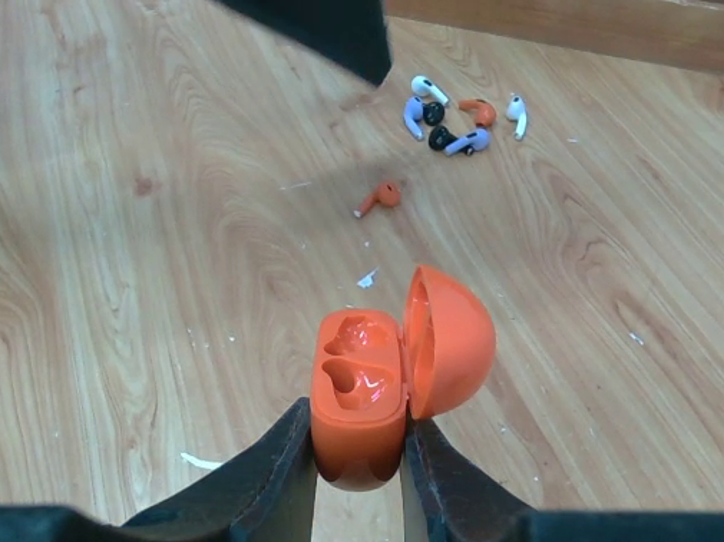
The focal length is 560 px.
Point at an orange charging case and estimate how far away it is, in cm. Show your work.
Pixel: (377, 366)
Edge pixels: (314, 442), (465, 288)
Size in the image = √((465 - 314)² + (442 - 288)²) = 216 px
Real size ≈ 4.5 cm
Depth = focal length × real size / size in the image = 560 × 4.5 / 216 = 11.7 cm
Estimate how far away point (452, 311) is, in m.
0.113
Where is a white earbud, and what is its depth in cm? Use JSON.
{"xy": [422, 86], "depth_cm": 41.4}
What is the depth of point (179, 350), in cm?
31.4
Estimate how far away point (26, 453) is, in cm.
28.5
